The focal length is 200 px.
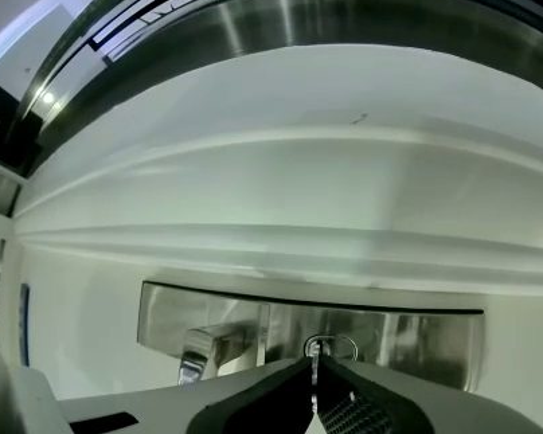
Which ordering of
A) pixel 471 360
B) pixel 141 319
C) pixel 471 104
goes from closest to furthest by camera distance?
1. pixel 471 360
2. pixel 471 104
3. pixel 141 319

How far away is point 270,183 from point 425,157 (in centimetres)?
11.0

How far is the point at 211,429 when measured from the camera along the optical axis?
0.037 metres

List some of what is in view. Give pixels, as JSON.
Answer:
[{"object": "key", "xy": [313, 352]}]

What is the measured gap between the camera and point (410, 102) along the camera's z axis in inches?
5.80

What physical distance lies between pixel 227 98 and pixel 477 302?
305mm

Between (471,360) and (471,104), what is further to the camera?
(471,104)

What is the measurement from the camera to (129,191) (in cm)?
19.8

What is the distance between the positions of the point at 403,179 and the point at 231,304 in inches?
6.29

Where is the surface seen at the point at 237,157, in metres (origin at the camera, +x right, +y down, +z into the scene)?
(-0.027, -0.046, 0.161)

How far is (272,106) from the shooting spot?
0.184m

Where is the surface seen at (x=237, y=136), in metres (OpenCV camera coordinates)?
(-0.028, -0.064, 0.164)

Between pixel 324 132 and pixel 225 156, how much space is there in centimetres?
7.8

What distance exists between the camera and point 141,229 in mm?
188

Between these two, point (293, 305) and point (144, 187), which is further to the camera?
point (144, 187)

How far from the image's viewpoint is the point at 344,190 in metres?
0.130

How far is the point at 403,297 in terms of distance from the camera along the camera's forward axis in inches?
4.64

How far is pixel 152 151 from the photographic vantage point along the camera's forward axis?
0.193 meters
